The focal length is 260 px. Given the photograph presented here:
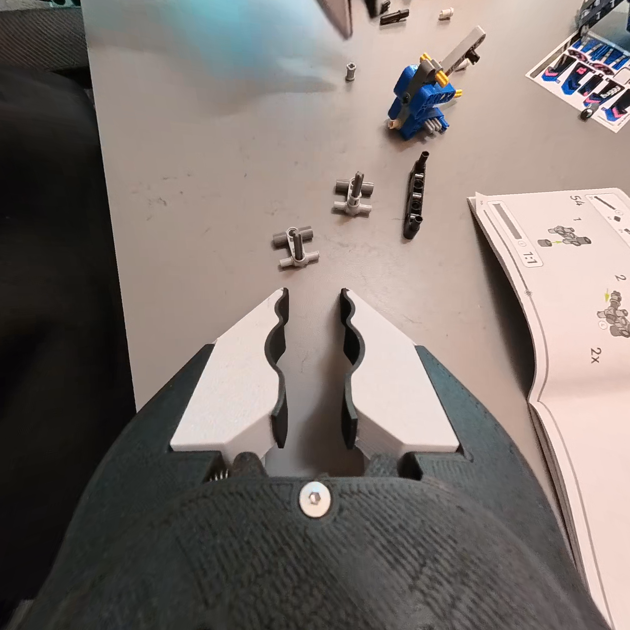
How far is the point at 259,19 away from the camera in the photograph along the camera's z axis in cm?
22.0

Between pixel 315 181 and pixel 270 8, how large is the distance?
0.595ft

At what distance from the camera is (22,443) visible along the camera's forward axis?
0.118 meters

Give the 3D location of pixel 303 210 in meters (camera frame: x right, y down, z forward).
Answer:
(-0.008, -0.068, 0.172)

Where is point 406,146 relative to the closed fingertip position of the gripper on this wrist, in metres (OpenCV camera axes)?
(0.064, -0.105, 0.034)

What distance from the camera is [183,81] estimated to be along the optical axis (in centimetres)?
20.0

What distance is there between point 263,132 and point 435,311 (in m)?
0.171

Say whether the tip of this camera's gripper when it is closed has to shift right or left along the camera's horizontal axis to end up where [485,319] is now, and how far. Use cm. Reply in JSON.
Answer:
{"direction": "right", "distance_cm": 9.9}

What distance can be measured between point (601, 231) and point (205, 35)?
320mm

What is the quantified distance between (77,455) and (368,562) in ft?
0.518

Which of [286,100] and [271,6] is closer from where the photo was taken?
[286,100]

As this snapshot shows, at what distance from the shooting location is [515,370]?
0.145 m

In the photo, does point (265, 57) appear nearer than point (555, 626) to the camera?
No

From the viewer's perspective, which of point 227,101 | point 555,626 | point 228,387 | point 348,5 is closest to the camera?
point 555,626

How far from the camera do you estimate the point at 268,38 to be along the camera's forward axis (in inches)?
8.44

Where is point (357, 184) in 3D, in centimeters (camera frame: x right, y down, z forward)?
(2.4, -7.3, 14.8)

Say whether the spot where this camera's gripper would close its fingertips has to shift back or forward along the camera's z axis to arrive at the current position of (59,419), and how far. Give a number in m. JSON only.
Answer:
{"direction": "back", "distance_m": 0.025}

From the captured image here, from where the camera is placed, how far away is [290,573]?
0.135 ft

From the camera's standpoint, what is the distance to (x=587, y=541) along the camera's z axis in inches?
4.76

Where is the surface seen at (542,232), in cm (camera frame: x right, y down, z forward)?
(13.7, -5.0, 15.9)

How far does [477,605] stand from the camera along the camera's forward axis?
3.8 cm

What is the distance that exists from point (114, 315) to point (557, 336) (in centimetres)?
24.1

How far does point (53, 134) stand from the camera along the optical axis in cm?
15.8

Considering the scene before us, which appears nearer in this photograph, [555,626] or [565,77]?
[555,626]

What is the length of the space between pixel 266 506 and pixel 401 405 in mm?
41

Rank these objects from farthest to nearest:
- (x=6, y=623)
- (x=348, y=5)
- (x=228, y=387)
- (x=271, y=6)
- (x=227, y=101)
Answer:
(x=271, y=6)
(x=227, y=101)
(x=348, y=5)
(x=6, y=623)
(x=228, y=387)

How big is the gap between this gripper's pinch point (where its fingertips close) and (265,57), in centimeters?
20.1
